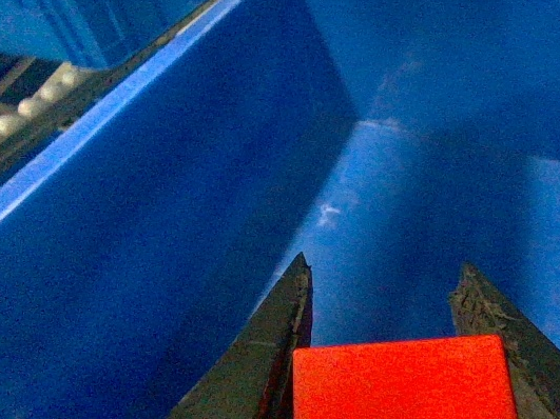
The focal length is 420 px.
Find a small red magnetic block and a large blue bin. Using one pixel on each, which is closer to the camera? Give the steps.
Small red magnetic block: pixel (445, 377), depth ≈ 6.8 cm
Large blue bin: pixel (393, 124), depth ≈ 45.8 cm
Compare the depths: 6.8 < 45.8
Closer: small red magnetic block
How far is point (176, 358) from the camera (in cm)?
30.4
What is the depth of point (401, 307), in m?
0.327
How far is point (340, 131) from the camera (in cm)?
46.1
